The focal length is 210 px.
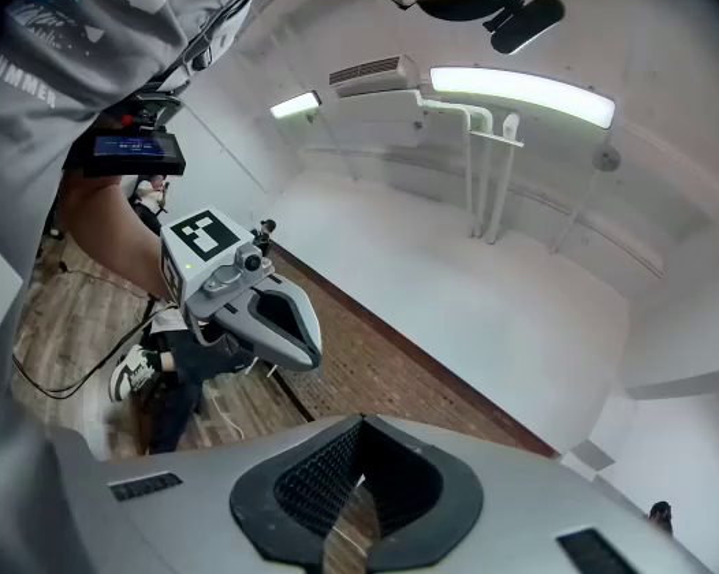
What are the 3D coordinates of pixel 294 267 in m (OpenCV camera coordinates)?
(-0.960, -0.303, 2.999)

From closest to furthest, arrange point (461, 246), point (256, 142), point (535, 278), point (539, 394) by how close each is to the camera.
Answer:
point (539, 394)
point (535, 278)
point (461, 246)
point (256, 142)

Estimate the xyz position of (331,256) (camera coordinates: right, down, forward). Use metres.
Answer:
(-0.355, -0.394, 2.612)

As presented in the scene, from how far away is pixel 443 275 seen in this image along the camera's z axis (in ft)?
6.39

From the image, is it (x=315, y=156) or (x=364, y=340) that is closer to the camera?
(x=364, y=340)

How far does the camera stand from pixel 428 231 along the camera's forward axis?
2239 mm

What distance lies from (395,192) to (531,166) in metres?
1.70

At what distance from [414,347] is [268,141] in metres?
4.23

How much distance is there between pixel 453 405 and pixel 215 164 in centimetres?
472.7

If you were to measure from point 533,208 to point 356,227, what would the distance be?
2.00 m

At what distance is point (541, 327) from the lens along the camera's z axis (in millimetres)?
1393

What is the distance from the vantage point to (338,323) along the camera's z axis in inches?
90.70

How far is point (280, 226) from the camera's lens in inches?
133.61

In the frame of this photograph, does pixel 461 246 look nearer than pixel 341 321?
Yes

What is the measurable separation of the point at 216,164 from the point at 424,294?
388.1 centimetres

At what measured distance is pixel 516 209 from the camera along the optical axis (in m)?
1.70

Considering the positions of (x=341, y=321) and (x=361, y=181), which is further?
(x=361, y=181)

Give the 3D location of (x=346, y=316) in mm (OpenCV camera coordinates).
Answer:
(-148, 331, 2303)

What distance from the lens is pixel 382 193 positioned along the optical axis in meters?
2.80

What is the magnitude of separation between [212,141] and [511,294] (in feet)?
15.29

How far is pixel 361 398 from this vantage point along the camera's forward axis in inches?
71.86

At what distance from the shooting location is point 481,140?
122.2cm

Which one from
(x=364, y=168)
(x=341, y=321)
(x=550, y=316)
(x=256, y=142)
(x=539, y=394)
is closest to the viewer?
(x=539, y=394)
